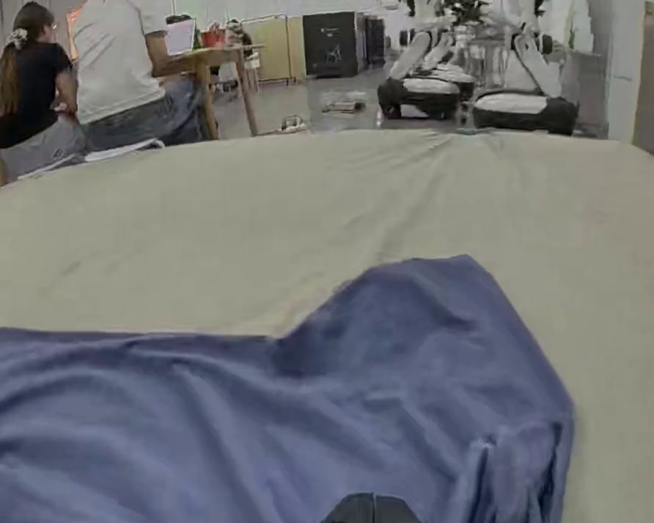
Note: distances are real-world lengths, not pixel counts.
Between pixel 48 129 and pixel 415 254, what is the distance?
1720mm

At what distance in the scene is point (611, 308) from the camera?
301 mm

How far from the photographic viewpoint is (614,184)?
55.9 cm

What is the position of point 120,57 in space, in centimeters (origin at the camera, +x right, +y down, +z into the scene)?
(-75.3, -74.5, 130.1)

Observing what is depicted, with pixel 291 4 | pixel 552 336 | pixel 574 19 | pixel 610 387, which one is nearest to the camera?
pixel 610 387

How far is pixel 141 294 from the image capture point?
0.41 m

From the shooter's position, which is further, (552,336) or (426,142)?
(426,142)

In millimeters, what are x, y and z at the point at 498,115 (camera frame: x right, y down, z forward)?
(1083, -982, 2472)

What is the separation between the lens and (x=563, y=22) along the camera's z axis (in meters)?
2.54

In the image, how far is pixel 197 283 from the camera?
1.343 ft

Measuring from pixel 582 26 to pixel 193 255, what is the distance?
11.214 ft

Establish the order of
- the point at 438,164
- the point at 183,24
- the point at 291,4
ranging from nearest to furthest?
the point at 438,164, the point at 183,24, the point at 291,4

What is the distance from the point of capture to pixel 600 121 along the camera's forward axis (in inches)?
96.84

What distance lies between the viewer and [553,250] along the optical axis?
1.298 feet

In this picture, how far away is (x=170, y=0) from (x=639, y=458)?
776.3 cm

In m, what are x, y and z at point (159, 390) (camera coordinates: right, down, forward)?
(-0.117, 0.085, 0.264)

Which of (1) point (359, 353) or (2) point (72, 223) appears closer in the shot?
(1) point (359, 353)

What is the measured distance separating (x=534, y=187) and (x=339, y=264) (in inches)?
13.62

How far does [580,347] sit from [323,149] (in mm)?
669

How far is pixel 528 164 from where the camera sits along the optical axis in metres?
0.66

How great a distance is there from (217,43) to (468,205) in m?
1.80

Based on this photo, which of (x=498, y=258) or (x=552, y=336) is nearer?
(x=552, y=336)

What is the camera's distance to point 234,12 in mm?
6850
